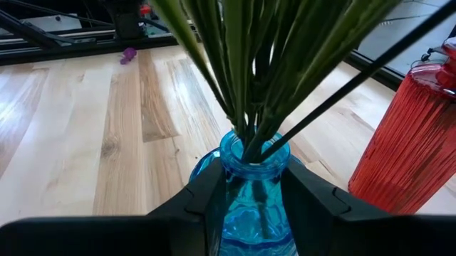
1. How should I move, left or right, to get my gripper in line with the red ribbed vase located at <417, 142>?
right
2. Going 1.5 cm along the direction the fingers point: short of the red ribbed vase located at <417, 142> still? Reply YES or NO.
YES
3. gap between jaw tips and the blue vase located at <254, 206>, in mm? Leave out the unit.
18
